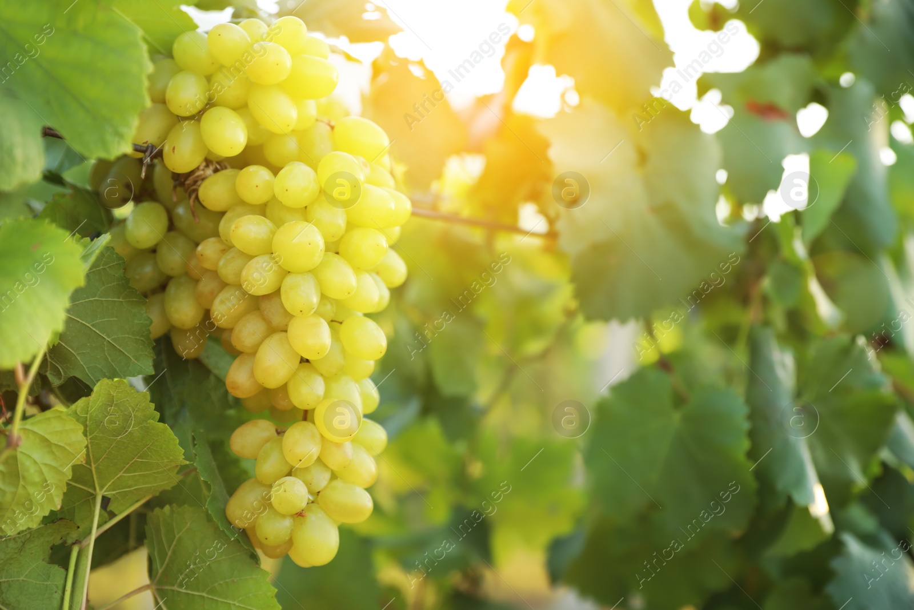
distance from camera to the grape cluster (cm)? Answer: 26.3
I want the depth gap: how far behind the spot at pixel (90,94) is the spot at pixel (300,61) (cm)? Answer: 4.0
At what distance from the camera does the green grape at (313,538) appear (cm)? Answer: 26.0
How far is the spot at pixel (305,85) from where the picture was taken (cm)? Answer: 27.4
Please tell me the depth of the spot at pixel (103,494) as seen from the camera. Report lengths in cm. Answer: 26.6
